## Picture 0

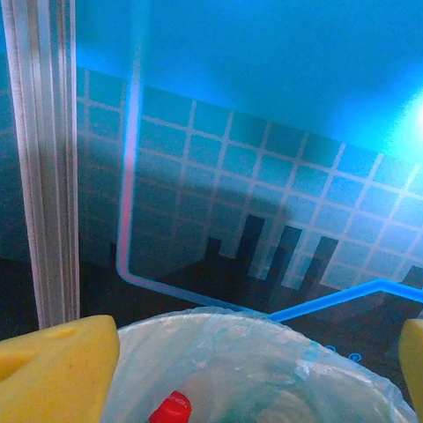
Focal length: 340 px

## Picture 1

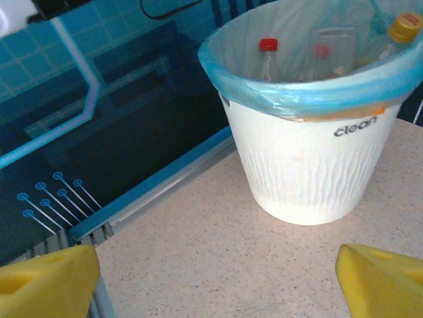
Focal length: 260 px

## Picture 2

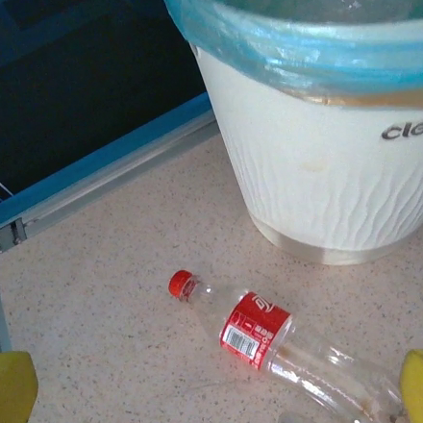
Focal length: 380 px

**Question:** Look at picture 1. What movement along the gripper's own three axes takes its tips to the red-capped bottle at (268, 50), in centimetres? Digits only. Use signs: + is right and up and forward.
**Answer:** (+9, +5, +42)

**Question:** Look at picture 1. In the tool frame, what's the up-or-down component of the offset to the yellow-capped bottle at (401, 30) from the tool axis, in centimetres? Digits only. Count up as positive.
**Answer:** +8

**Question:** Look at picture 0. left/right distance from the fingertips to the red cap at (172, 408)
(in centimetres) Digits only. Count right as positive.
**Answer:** -7

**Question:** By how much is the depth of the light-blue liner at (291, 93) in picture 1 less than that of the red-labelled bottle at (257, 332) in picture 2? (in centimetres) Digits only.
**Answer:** 9

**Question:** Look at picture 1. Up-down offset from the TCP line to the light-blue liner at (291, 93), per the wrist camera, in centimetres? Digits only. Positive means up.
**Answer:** +2

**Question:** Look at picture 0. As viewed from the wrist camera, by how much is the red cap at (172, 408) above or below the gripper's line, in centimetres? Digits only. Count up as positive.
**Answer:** -18

